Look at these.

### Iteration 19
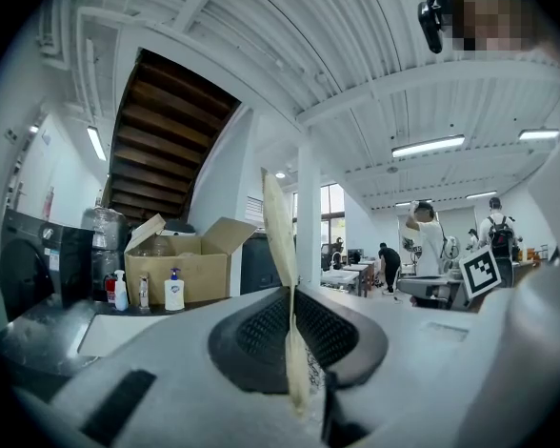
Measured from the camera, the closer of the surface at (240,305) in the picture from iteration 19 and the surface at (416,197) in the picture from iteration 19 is the surface at (240,305) in the picture from iteration 19.

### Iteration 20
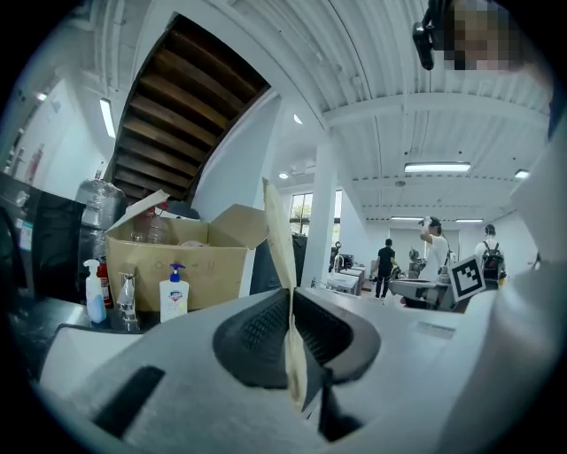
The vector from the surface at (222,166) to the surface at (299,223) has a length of 4.22m.
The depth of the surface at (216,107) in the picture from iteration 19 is 1.31m.
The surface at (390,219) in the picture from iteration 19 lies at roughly 4.65m from the camera.
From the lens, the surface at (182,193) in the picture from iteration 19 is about 2.05m away.
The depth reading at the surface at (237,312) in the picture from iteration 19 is 0.07m.
